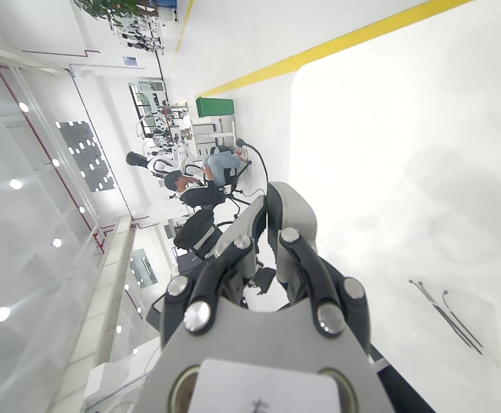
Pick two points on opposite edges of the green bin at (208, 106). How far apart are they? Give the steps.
True size: about 48.8 cm
Edge pixels: (197, 107), (233, 104)
Apparent size = sqrt((233 - 197)^2 + (107 - 104)^2) = 36 px
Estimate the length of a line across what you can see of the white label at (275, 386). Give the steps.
True size: about 3.5 cm
Edge pixels: (195, 386), (336, 386)
Apparent size = 336 - 195 = 141 px
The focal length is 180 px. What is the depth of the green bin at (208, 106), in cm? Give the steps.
Depth = focal length * true size / apparent size = 180 * 48.8 / 36 = 244.0 cm
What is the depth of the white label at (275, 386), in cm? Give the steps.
Depth = focal length * true size / apparent size = 180 * 3.5 / 141 = 4.5 cm
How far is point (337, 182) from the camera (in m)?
0.383
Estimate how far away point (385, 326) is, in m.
0.358
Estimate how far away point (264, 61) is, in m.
1.628
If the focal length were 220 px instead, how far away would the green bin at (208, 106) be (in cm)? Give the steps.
Depth = focal length * true size / apparent size = 220 * 48.8 / 36 = 298.2 cm
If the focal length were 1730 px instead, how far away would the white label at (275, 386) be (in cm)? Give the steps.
Depth = focal length * true size / apparent size = 1730 * 3.5 / 141 = 42.9 cm
